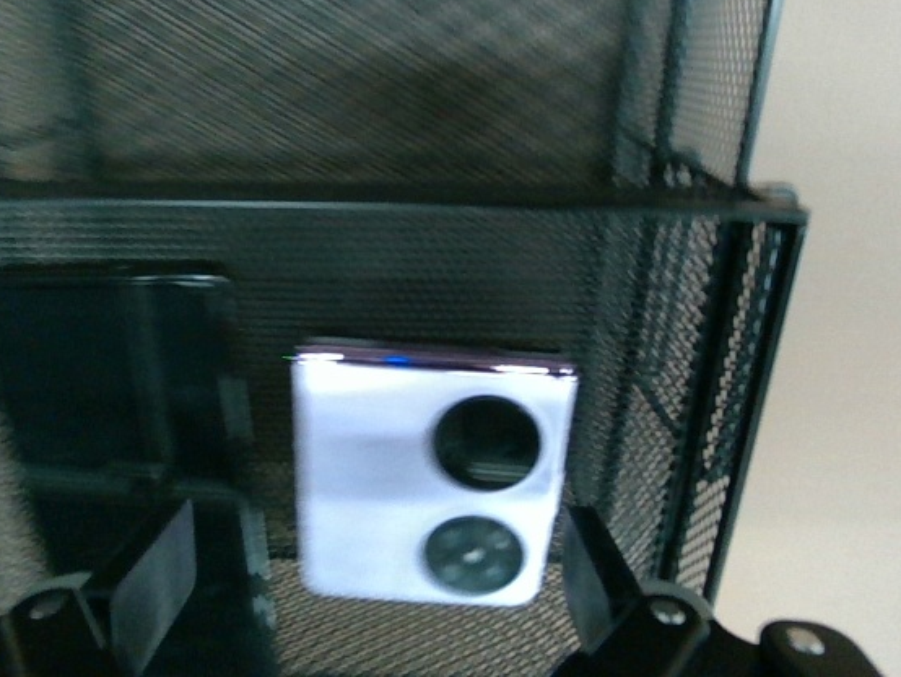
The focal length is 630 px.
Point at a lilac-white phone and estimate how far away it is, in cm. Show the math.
Location: (438, 472)
Opposite edges: (294, 465), (563, 485)
Apparent size = √((563 − 294)² + (485 − 465)²) = 270 px
Real size ≈ 7.8 cm
Distance = focal length × real size / apparent size = 630 × 7.8 / 270 = 18.2 cm
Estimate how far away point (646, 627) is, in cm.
10.1
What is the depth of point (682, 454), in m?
0.20
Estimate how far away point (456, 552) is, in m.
0.19
